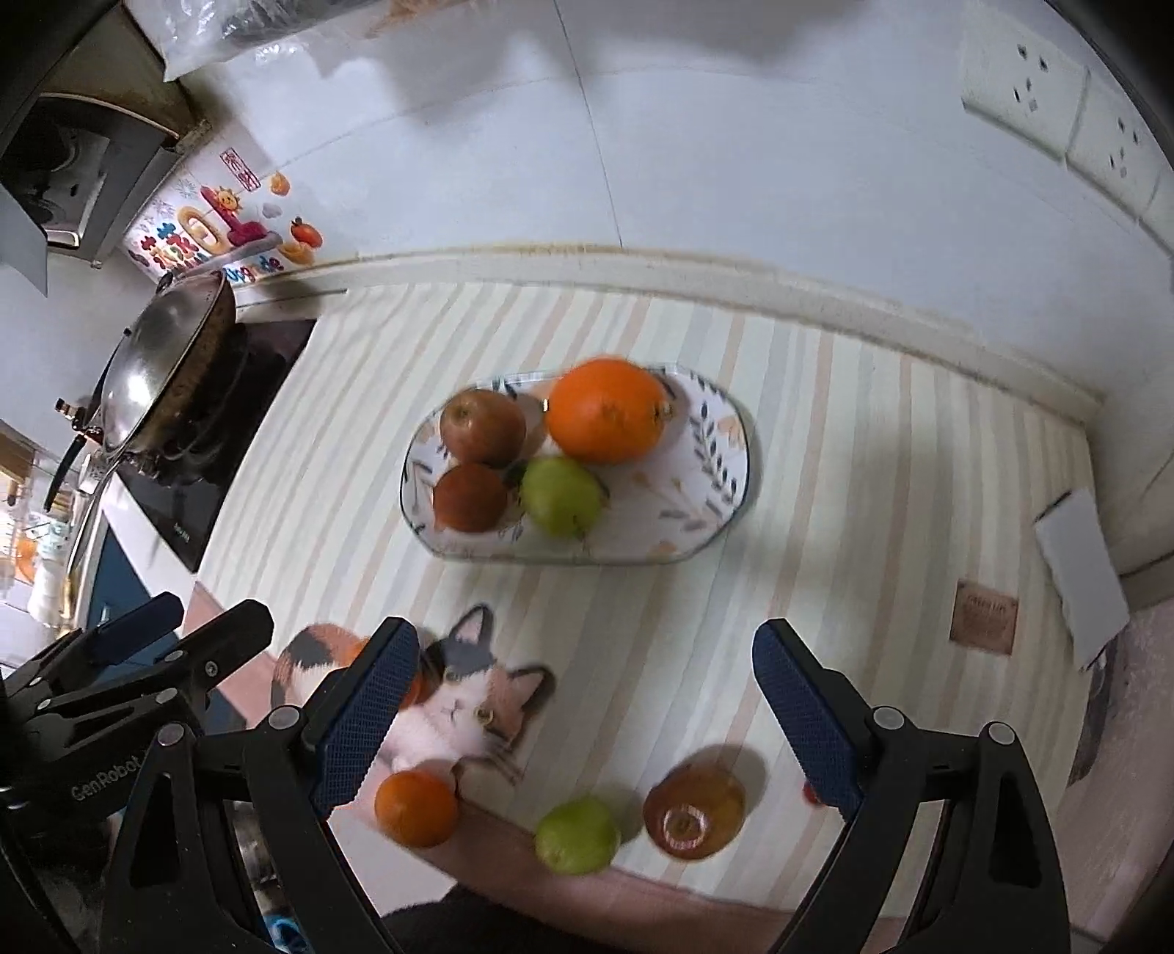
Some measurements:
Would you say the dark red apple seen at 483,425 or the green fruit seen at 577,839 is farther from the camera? The dark red apple is deeper.
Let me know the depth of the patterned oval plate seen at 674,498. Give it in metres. About 0.327 m.
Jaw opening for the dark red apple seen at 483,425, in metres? I'd say 0.065 m.
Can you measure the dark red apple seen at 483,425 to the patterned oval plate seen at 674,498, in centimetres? Straight line: 14.8 cm.
